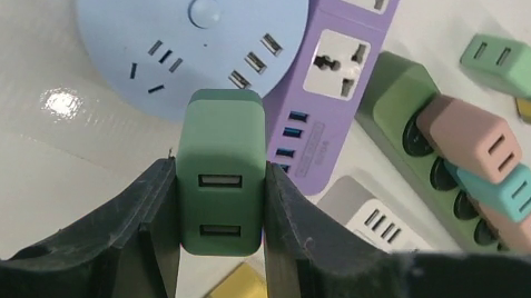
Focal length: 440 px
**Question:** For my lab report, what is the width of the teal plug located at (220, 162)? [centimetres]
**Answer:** Looks like 2.7 cm.

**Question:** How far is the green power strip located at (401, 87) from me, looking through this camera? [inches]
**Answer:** I'd say 10.1 in.

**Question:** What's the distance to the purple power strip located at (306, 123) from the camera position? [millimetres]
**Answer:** About 239 mm.

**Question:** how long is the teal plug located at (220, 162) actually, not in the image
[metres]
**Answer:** That's around 0.059 m.

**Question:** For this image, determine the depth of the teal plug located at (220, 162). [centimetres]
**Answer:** Roughly 12.9 cm.

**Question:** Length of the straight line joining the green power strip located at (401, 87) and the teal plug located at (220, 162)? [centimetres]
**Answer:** Close to 16.7 cm.

